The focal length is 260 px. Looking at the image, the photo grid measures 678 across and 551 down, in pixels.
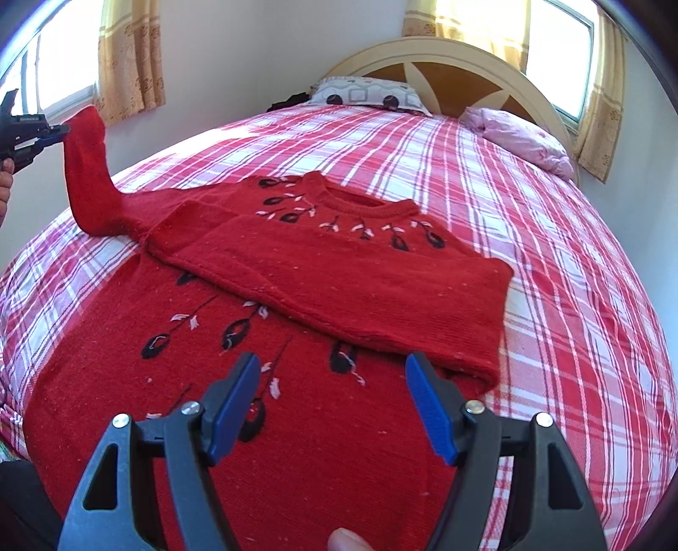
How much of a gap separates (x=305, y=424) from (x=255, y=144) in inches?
22.76

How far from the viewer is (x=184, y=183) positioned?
14.75 inches

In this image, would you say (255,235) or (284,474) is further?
(255,235)

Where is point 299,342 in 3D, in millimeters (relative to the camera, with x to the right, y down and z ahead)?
(-23, 39, 185)

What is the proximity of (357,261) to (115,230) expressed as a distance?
1.146ft

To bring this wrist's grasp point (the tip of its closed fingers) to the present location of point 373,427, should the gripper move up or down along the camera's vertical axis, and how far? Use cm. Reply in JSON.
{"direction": "down", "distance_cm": 4.9}

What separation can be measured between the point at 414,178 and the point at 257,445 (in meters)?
0.45

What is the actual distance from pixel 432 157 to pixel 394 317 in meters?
0.53

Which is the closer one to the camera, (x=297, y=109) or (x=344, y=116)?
(x=344, y=116)

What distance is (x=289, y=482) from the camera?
117mm

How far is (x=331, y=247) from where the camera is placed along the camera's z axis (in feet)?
0.81

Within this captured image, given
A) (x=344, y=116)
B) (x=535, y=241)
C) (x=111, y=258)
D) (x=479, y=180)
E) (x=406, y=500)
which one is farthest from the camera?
(x=344, y=116)

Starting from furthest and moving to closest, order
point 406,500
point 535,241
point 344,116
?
point 344,116
point 535,241
point 406,500

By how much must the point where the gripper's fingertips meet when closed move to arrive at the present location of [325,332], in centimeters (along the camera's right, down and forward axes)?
(-0.5, -0.5, 5.9)

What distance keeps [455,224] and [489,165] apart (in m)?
0.47

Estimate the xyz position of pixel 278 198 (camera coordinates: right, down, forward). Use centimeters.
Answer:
(-7.0, -12.2, 32.5)

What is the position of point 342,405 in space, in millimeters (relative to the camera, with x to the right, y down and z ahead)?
(7, 74, 154)

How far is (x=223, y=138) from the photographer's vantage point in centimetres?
56.0

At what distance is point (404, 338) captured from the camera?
17.2 centimetres

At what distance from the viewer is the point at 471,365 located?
0.15 metres

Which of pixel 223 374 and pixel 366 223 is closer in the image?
pixel 223 374

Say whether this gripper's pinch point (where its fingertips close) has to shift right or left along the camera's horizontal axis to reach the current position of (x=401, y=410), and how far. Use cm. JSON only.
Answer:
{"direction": "right", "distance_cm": 4.4}

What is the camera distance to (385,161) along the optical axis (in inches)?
18.08

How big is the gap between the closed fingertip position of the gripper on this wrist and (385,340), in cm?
5.7

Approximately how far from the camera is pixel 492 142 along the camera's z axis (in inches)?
32.83

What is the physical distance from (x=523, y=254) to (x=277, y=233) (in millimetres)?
330

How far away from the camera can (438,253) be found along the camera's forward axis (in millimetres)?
270
